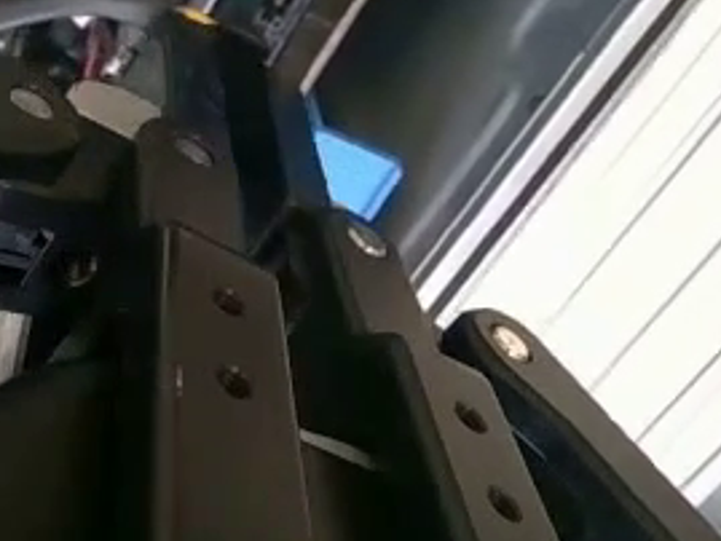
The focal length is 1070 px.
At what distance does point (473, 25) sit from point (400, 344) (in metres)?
0.172

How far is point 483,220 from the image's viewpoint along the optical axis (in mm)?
231

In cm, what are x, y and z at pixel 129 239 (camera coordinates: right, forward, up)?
(-2.2, 10.2, 0.3)

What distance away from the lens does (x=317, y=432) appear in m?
0.108

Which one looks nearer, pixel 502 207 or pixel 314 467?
pixel 314 467

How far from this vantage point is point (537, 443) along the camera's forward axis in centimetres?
11.5

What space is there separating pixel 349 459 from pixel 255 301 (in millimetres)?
16

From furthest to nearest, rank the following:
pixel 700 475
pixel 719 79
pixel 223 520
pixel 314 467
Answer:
1. pixel 700 475
2. pixel 719 79
3. pixel 314 467
4. pixel 223 520

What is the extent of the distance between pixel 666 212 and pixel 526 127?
0.783 feet

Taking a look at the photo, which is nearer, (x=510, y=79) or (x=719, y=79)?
(x=510, y=79)

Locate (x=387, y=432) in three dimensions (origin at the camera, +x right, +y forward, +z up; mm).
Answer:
(2, 99, -14)

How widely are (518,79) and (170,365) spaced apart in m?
0.169

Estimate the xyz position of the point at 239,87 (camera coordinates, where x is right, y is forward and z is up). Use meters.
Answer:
(-0.017, 0.148, 0.026)

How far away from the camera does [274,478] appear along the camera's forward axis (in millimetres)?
80

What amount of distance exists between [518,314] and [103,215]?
370 mm

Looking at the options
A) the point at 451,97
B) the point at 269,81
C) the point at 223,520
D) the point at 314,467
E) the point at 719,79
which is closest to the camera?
the point at 223,520

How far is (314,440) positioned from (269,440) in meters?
0.016

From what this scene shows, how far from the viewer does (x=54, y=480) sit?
0.255ft

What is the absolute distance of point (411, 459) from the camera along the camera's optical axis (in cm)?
9.4

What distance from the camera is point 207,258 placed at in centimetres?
9.8

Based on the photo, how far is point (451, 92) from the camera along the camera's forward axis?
26.0 centimetres

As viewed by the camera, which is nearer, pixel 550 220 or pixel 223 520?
pixel 223 520

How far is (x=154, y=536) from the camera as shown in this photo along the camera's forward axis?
0.229 ft
